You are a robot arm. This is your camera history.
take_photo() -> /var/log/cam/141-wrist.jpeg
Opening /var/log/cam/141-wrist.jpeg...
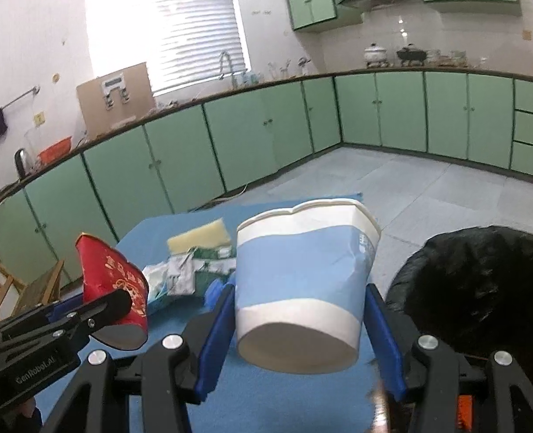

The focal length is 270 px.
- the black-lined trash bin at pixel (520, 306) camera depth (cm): 26.1
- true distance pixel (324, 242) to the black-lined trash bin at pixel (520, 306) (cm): 41.7
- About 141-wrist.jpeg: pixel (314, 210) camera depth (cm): 12.9
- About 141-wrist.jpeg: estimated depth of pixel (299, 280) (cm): 9.9
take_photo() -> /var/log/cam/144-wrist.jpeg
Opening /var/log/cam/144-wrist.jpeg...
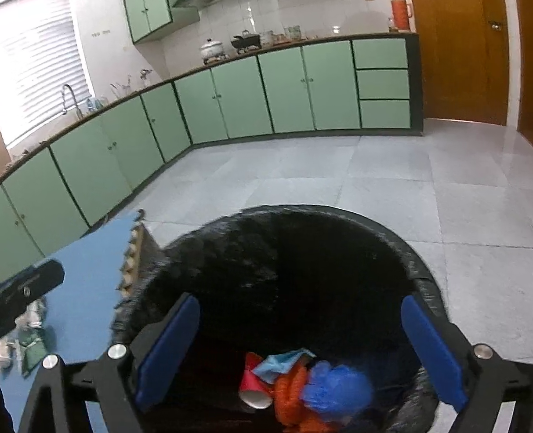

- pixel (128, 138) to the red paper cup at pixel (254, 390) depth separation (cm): 156.4
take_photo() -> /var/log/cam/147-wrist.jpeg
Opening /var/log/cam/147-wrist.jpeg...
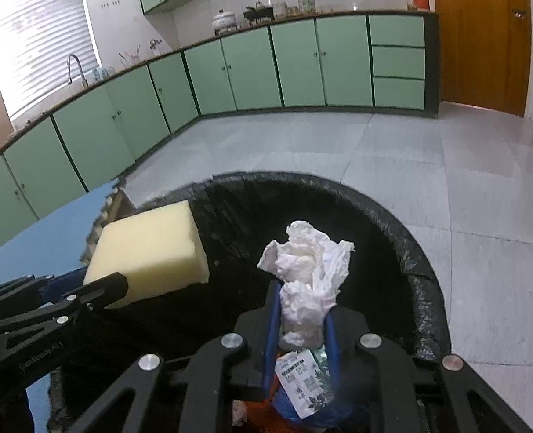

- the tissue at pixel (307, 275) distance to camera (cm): 11.4
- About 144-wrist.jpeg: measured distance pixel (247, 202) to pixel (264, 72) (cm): 110.4
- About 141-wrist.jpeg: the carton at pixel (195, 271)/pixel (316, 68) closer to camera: carton at pixel (195, 271)
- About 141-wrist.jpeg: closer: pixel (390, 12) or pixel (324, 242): pixel (324, 242)
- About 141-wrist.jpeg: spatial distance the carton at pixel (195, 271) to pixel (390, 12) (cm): 286.5
